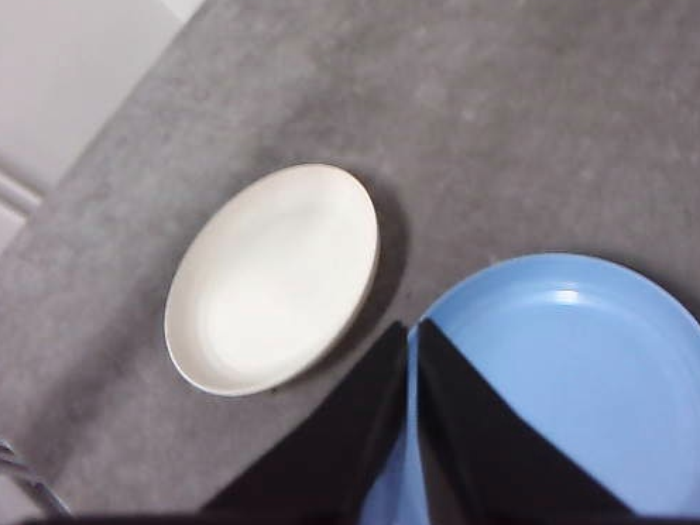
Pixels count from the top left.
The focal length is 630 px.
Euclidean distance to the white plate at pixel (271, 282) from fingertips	0.424 m
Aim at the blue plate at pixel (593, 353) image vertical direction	Down
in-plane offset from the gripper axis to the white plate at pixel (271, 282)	Left: 0.114 m, then down: 0.192 m
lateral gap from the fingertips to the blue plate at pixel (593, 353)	Right: 0.108 m
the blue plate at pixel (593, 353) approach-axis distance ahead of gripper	0.211 m
